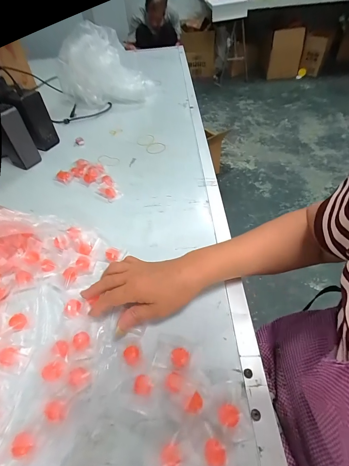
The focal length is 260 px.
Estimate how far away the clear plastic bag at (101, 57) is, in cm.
78.7
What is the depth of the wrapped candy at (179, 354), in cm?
31.1
